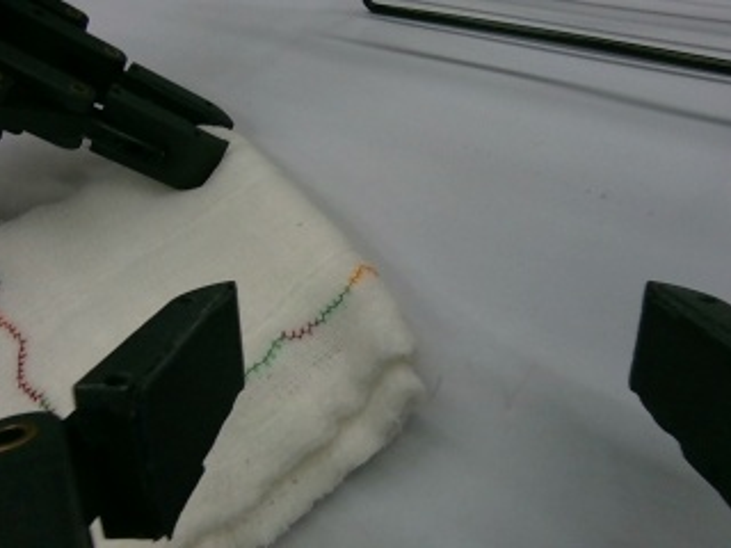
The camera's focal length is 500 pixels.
(1) Any idea how far point (332, 398) is from point (437, 266)? (in inches) Round it. Reply in plain English.
Solution: Close to 2 inches.
(2) Could you figure out which of point (697, 42) and point (565, 231) is farther away? Reply in plain English.
Solution: Looks like point (697, 42).
(3) which one closer to camera, point (535, 418) or point (437, 266)? Reply in plain English.
Solution: Closer: point (535, 418)
(4) What's the distance to point (81, 256) from the camera position? (in inches) Round it. Reply in plain English.
Solution: The depth is 7 inches.
